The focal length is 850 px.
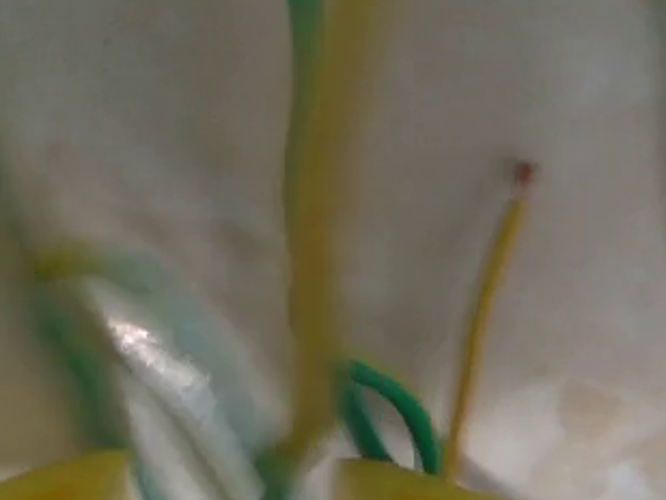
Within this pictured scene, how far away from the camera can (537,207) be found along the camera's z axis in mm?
94

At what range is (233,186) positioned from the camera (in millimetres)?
83

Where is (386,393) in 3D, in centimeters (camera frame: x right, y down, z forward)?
(0.6, 1.7, 10.2)

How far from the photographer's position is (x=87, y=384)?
0.298 feet

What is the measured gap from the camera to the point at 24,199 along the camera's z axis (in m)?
0.078

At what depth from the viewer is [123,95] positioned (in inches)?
2.96

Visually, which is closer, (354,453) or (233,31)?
(233,31)

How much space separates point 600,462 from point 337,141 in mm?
62

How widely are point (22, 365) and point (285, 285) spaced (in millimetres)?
29

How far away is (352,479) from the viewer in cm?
8.6

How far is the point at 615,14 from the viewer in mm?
84

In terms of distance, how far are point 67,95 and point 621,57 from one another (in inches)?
2.14

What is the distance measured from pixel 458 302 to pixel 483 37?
0.100 feet

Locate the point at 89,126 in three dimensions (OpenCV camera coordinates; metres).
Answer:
(-0.022, -0.011, 0.076)

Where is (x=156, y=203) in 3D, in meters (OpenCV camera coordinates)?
(-0.017, -0.005, 0.082)

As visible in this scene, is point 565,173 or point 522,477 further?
point 522,477

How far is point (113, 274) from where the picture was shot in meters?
0.085

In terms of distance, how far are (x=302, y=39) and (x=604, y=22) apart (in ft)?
0.099

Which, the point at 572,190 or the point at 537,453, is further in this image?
the point at 537,453

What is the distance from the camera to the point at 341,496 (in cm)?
8.9

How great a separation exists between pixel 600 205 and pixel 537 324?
0.016 m
